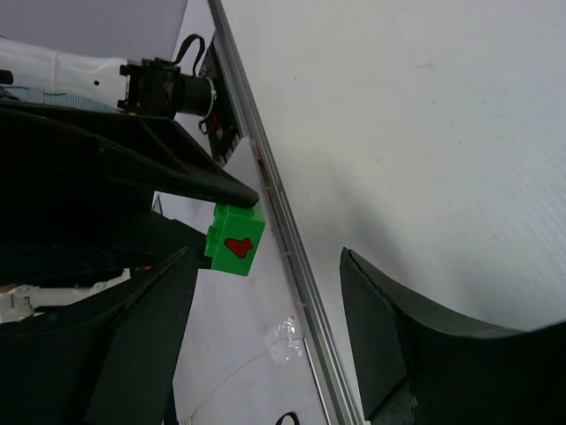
Query: the green brick seen at <236, 229> how wide
Report lengths in millimeters.
Result: around 25 mm
